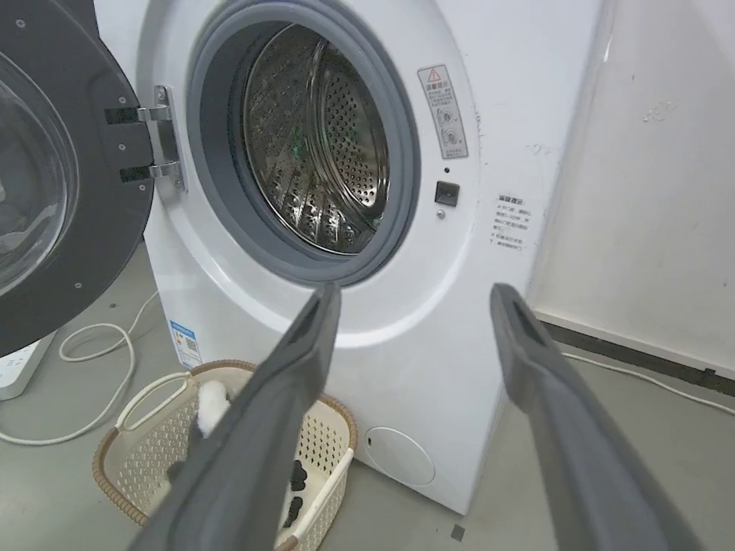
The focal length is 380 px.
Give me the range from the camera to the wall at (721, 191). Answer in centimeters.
61.6 centimetres.

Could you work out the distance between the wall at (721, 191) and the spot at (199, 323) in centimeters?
97.2 centimetres.

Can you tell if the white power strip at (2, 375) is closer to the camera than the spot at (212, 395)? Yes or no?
No.

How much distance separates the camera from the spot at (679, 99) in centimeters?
60.0 centimetres.

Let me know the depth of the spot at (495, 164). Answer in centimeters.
30.6 centimetres.

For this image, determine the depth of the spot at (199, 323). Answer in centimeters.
68.2 centimetres.

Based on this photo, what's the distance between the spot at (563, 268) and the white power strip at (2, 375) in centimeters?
118.9 centimetres.

